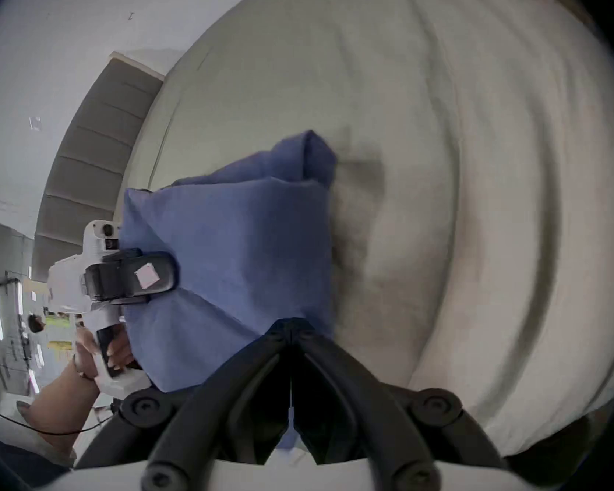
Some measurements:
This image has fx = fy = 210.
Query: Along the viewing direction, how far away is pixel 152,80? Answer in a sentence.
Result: The camera sees pixel 152,80 at a depth of 66.3 cm.
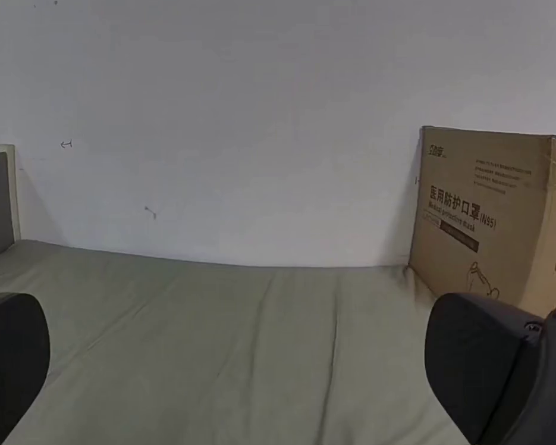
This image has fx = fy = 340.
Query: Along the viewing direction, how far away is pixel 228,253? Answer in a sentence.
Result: The camera sees pixel 228,253 at a depth of 117.0 cm.
